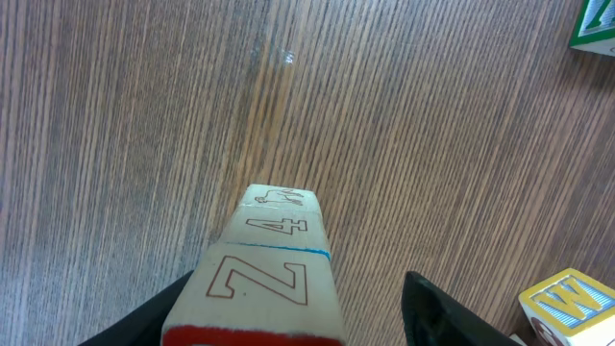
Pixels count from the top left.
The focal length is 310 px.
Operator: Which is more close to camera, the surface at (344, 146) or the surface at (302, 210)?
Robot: The surface at (302, 210).
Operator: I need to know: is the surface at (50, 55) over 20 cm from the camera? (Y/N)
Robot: N.
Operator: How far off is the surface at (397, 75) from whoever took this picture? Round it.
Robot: Approximately 13 cm.
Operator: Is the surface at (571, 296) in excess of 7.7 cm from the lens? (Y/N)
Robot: Y.
